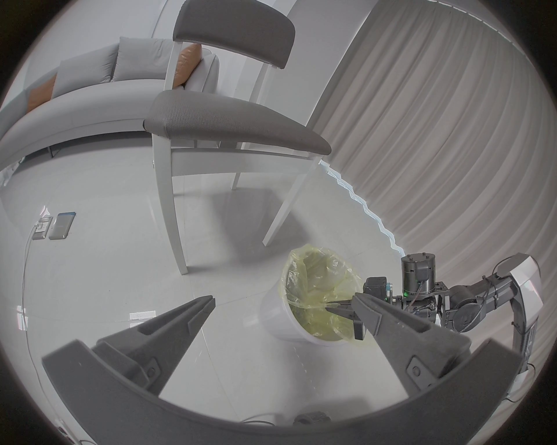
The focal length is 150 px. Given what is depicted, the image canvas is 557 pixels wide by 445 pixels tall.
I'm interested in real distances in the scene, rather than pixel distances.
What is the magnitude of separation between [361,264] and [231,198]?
808 mm

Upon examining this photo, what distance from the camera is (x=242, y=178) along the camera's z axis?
0.885 m

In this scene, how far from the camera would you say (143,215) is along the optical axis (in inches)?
18.61

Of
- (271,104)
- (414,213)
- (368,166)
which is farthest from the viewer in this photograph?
(271,104)

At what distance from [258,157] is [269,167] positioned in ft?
0.139

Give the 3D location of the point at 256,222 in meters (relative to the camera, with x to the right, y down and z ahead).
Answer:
(-0.101, -0.003, 0.689)

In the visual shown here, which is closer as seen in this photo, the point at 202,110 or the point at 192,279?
the point at 202,110

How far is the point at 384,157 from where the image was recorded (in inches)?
44.78

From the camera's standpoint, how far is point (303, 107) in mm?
1645

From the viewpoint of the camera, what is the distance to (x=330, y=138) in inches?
63.32

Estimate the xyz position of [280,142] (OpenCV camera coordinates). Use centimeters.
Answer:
(0.2, -13.6, 23.5)

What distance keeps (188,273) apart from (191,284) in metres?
0.041

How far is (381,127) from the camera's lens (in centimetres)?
110.1

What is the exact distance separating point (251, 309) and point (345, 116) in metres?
1.944

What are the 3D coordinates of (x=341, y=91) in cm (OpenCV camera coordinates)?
(74.5, -157.6, 135.5)

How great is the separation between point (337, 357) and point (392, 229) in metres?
1.237

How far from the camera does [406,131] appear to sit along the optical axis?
929 mm

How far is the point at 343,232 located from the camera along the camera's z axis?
0.929 m

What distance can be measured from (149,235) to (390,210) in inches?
66.47

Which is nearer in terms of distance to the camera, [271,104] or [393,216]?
[393,216]

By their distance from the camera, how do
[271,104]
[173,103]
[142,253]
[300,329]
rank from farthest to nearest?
1. [271,104]
2. [142,253]
3. [300,329]
4. [173,103]

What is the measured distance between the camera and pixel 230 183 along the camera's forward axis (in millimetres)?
800

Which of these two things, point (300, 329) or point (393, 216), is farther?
point (393, 216)
